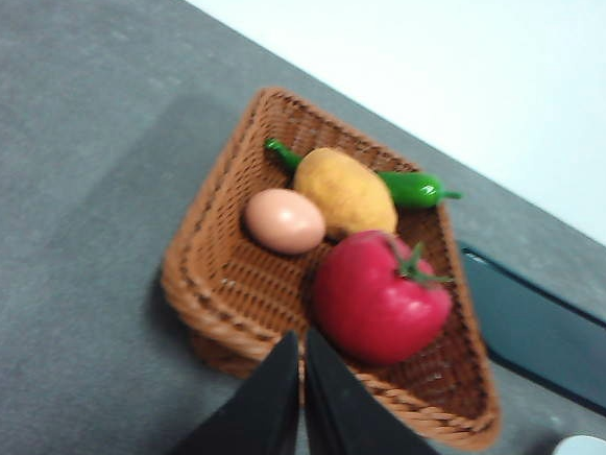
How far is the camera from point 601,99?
730 mm

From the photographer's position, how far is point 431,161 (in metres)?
0.717

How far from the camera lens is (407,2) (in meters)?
0.655

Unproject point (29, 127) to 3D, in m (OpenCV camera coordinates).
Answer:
(-0.183, -0.067, 0.320)

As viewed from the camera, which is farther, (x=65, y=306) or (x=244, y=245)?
(x=244, y=245)

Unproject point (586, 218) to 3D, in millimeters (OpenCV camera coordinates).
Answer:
(511, -16, 860)

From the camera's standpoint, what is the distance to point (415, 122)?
2.492 ft

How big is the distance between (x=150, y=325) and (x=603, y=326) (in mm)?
566

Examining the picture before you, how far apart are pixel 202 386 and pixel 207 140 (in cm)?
24.3

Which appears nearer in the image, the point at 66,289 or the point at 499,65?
the point at 66,289

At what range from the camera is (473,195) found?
2.295 ft

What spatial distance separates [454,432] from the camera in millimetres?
233

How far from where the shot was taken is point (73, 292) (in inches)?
9.76

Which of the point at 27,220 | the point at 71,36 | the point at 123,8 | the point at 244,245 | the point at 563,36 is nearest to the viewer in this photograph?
the point at 27,220

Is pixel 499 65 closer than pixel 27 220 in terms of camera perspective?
No

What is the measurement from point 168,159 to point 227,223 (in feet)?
0.354

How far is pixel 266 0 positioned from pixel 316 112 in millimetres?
304

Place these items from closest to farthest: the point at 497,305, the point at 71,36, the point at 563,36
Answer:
the point at 71,36 → the point at 497,305 → the point at 563,36

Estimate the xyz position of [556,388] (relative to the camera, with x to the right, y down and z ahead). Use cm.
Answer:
(22.5, 14.3, 42.2)

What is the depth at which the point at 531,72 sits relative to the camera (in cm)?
70.7

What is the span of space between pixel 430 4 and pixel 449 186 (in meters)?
0.250

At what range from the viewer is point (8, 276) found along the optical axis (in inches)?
9.30

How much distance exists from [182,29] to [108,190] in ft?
1.131
